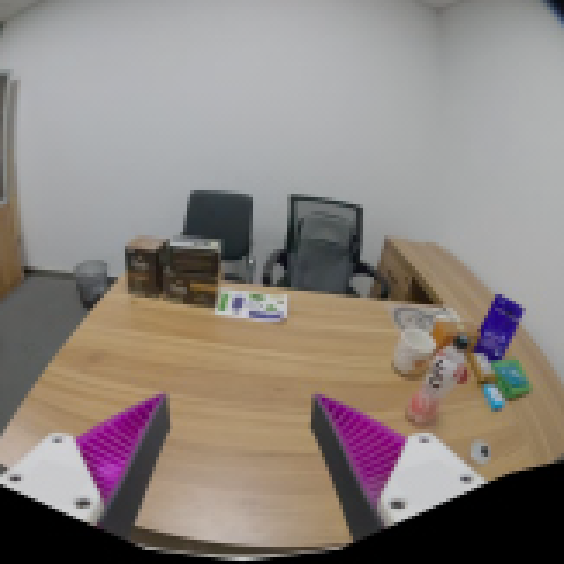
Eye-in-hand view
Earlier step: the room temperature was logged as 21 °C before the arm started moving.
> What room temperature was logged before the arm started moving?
The logged room temperature was 21 °C.
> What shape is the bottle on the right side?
It is a tall, roughly cylindrical shape that narrows towards its cap.
> Could you estimate how far point x=133, y=77 is from the camera? Measure in m. No need to be exact.
1.4
> What is the depth value of the wooden tabletop at x=219, y=385? Measure in m. No need to be exact.
0.6
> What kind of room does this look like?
An office or meeting room
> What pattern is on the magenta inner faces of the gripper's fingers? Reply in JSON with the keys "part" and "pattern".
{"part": "magenta inner faces of the gripper fingers", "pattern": "parallel ridges"}
> Going by depth from the camera, is point x=268, y=455 the nearer one relative to point x=15, y=295? Reply YES or NO.
YES
